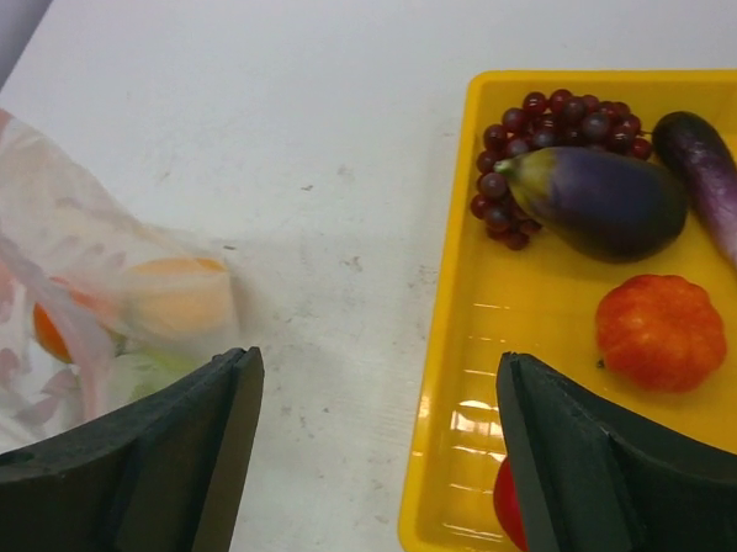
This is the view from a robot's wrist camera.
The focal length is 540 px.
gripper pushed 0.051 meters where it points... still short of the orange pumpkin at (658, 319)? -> yep
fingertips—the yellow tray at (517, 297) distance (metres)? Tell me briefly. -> roughly 0.295 meters
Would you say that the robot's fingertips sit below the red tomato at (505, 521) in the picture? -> Nope.
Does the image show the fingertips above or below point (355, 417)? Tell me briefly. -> In the image, the fingertips are above point (355, 417).
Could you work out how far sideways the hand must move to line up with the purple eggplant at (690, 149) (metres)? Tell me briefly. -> 0.232 meters right, approximately.
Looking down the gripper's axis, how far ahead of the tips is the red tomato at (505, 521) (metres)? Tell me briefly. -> 0.019 meters from the fingertips.
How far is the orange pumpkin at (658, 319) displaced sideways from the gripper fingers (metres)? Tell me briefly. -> About 0.173 meters right.
